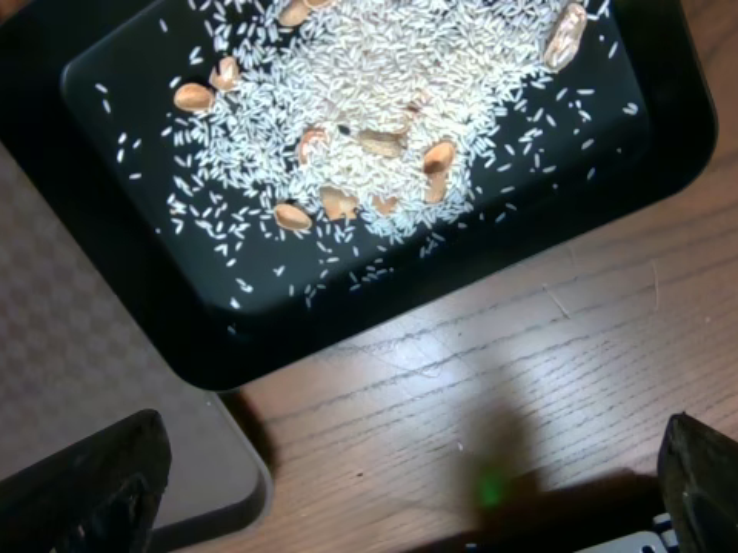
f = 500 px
Which way is the black tray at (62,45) from the fingertips, left or right, and how far?
Answer:
Maybe 0.160 m left.
Going by the picture from the wrist, should the gripper shift up or shift down to point at the black tray?
Answer:
Shift up.
After a 0.09 m push forward along its pointing axis, is the end effector still shy of the black tray? Yes or no?
Answer:
Yes.
